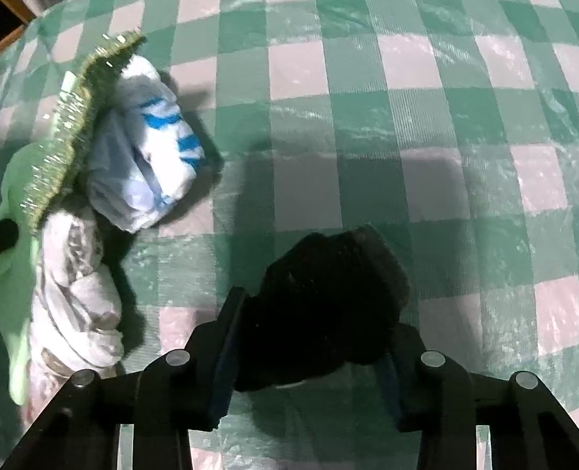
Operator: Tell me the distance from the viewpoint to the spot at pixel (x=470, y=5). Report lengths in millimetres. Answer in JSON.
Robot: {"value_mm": 137}
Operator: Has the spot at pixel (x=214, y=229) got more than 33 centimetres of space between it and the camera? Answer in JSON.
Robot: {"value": false}
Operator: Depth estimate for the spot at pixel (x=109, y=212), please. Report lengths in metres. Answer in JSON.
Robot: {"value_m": 0.121}
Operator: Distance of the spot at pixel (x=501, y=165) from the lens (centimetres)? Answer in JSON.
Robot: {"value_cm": 13.0}
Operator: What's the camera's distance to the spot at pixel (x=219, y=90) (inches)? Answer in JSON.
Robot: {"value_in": 6.3}
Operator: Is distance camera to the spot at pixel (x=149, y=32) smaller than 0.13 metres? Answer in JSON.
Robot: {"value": false}
